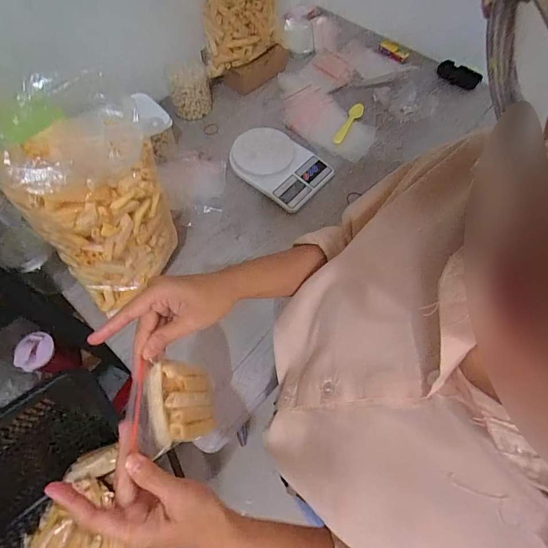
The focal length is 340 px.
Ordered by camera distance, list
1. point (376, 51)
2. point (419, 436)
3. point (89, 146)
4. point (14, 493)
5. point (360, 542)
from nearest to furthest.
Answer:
point (419, 436) < point (360, 542) < point (89, 146) < point (14, 493) < point (376, 51)

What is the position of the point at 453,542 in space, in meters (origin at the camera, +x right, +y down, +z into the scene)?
(0.103, 0.155, 0.197)

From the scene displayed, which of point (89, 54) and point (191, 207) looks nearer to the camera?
point (191, 207)

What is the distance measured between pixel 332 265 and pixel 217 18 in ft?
2.30

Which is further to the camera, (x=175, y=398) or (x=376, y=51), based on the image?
(x=376, y=51)

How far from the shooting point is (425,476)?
0.21 meters

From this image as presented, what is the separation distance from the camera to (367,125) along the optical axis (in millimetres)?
830

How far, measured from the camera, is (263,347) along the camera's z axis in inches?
22.69

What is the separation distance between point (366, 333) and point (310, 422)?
4.16 inches

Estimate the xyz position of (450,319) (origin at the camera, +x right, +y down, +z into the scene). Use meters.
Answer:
(0.100, 0.026, 0.194)

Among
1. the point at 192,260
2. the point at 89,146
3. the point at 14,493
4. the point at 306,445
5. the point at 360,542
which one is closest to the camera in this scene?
the point at 360,542

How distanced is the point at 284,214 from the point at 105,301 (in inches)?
14.60

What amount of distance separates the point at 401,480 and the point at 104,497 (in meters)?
0.67

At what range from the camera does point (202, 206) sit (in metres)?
0.70

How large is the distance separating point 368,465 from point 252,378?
12.89 inches

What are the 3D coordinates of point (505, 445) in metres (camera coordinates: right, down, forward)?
(0.107, 0.079, 0.158)

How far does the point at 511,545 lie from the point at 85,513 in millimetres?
267

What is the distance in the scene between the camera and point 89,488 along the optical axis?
0.67m

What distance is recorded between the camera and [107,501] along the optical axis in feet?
2.16

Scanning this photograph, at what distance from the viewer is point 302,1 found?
2.964 feet

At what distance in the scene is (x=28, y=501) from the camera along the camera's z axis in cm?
75.5

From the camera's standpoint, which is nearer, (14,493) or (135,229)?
(135,229)

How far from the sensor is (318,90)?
2.743 ft
